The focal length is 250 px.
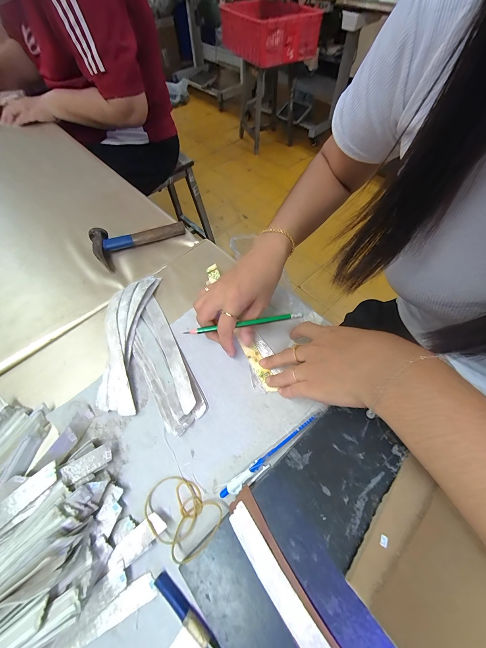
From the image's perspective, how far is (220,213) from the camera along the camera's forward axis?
5.181 feet

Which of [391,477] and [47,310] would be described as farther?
[47,310]

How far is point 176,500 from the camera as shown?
0.251m

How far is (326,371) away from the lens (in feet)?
0.681

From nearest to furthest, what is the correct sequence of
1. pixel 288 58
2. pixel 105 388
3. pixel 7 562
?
pixel 7 562 → pixel 105 388 → pixel 288 58

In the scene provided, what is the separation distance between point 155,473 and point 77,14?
0.857 metres

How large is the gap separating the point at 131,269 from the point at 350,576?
1.502ft

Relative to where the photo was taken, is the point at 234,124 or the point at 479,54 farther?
the point at 234,124

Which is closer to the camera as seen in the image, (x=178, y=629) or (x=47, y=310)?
(x=178, y=629)

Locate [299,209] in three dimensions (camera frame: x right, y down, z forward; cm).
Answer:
(7.6, -15.5, 33.6)

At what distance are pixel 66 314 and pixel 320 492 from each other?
409 millimetres

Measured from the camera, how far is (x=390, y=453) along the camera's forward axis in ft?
0.817

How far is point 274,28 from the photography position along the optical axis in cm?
135.8

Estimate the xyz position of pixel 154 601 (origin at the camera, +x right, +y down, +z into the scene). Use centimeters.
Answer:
(-7.7, 24.1, 21.5)

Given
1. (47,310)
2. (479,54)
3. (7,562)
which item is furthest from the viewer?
(47,310)

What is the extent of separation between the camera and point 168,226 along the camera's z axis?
444 millimetres

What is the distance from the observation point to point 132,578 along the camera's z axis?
0.732 feet

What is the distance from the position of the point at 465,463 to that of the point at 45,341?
0.460 meters

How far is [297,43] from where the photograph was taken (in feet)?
4.568

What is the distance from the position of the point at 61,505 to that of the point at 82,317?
241 mm

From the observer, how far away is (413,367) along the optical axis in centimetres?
15.9

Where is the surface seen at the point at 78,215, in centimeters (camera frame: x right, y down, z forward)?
(-34.1, -22.6, 51.2)

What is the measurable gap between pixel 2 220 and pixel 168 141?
1.962 feet
